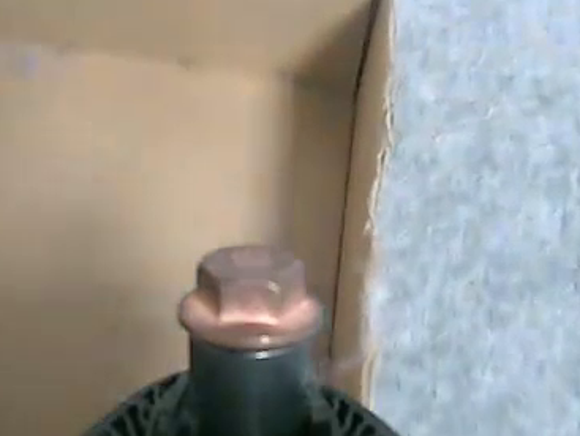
Comparing the point at <569, 37> with the point at <38, 351>, the nearer to the camera is the point at <38, 351>.
Looking at the point at <402, 128> and the point at <512, 427>, the one further back is the point at <402, 128>.
From the lens, the point at <440, 111> is about 23.9 cm away.
